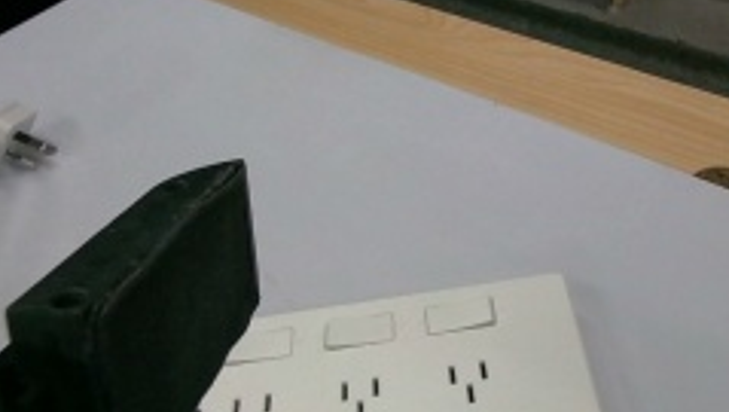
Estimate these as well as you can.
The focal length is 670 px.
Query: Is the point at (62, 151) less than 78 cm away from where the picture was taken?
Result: Yes
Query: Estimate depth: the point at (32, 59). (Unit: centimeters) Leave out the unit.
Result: 54.8
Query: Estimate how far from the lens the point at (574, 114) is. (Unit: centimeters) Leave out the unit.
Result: 42.2
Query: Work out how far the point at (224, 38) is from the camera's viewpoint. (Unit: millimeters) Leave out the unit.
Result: 520
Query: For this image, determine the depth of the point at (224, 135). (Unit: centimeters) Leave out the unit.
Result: 44.2
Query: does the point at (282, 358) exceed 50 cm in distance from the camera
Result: No
